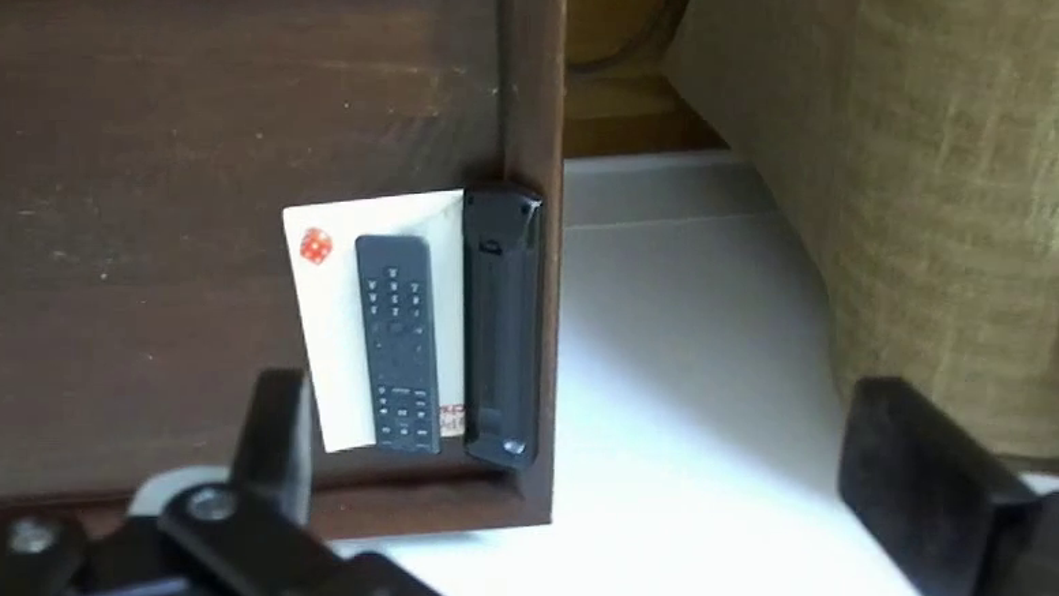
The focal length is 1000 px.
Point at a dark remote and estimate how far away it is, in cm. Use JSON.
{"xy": [397, 337], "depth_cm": 62.6}
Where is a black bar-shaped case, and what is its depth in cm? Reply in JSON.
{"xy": [502, 326], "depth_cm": 61.6}
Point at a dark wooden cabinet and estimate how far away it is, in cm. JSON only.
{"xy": [21, 244], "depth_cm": 62.2}
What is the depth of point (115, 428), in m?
0.699
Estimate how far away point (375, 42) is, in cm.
56.0
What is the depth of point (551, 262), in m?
0.602
